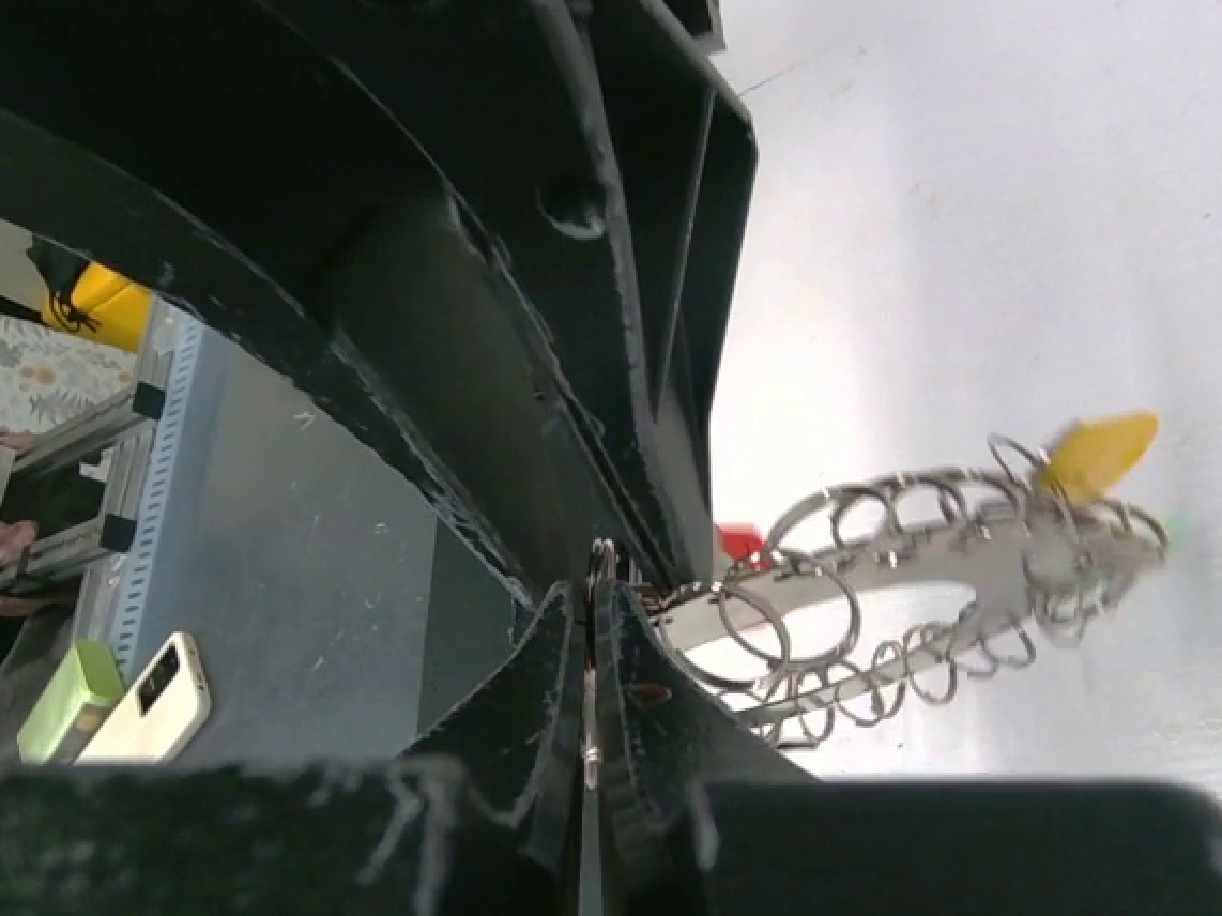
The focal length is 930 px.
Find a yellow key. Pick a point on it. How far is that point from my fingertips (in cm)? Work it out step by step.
Where the fingertips would meet: at (592, 602), depth ≈ 14.9 cm
Yellow key: at (1101, 446), depth ≈ 32.6 cm
Ahead = object depth − fingertip depth = 32.6 − 14.9 = 17.7 cm
Right of the fingertips ≈ 17.9 cm
Down from the fingertips ≈ -3.4 cm
Distance = √(ahead² + right² + down²) = √(17.7² + 17.9² + (-3.4)²) = 25.4 cm
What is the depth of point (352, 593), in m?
0.56
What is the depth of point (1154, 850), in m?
0.03
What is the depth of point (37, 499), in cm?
90.5
